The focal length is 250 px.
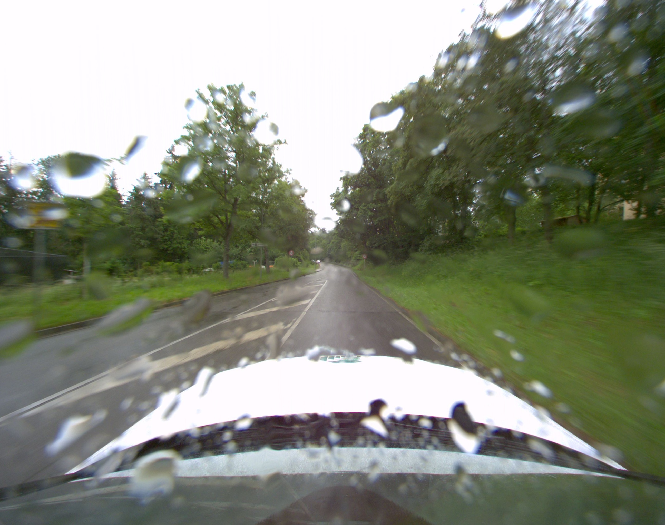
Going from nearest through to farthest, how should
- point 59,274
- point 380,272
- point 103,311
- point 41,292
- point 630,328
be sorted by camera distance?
point 630,328 → point 103,311 → point 41,292 → point 59,274 → point 380,272

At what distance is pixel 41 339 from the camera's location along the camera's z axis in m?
5.51

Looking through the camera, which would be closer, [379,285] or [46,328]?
[46,328]

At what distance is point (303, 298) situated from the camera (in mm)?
11073

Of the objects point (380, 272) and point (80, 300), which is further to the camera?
point (380, 272)

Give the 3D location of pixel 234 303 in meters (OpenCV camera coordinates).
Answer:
(-4.02, 1.65, 9.75)

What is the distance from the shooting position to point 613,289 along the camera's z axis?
5136 mm

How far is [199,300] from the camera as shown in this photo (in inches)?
416

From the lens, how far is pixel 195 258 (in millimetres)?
49786

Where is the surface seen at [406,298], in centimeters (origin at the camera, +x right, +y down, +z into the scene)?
(260, 139, 941)

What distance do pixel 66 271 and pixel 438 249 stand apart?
838 inches

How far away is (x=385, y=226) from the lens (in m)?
45.5

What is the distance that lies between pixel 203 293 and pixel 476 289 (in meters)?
11.4

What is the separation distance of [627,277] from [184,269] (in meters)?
25.3

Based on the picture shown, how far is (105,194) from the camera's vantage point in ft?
29.7

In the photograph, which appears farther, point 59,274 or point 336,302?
point 59,274

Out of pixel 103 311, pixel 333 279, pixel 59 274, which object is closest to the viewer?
pixel 103 311

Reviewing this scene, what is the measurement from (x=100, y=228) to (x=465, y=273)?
14311 millimetres

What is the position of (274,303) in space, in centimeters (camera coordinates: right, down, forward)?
(-240, 161, 950)

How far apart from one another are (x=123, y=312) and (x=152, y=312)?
93cm

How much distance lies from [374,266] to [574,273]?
40.8m

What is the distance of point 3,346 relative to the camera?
15.8 ft

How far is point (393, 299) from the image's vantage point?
10.2m
